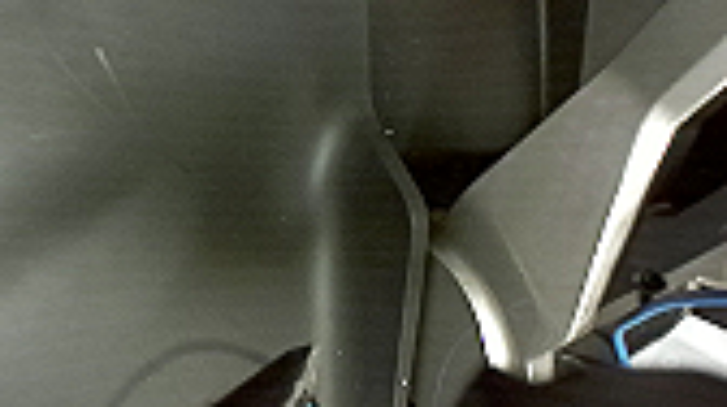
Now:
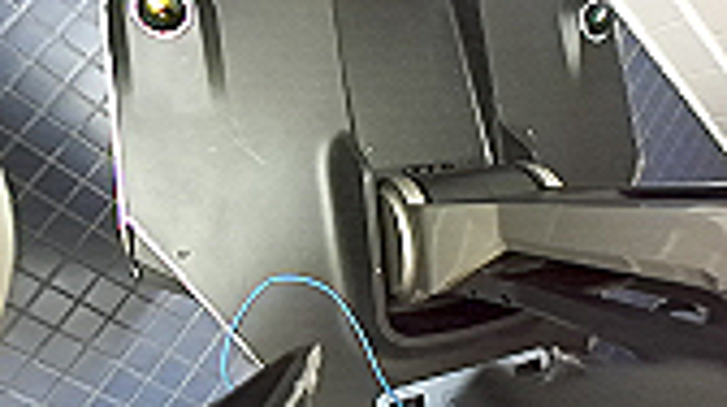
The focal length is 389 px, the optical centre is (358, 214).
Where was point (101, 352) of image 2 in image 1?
out of view
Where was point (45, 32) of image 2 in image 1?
out of view
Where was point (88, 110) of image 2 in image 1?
out of view
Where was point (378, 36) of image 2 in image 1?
out of view
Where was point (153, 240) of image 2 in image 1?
out of view
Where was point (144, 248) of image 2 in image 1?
out of view
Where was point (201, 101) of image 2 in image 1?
out of view
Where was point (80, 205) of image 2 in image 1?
out of view
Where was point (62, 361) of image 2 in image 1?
out of view
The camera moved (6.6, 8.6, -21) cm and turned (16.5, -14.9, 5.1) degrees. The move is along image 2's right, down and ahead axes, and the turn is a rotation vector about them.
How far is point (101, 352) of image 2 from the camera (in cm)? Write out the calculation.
Same point in image 1: out of view, so can't triangulate
Depth: about 61.8 cm
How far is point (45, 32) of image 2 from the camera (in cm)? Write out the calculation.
Same point in image 1: out of view, so can't triangulate
Depth: about 57.8 cm
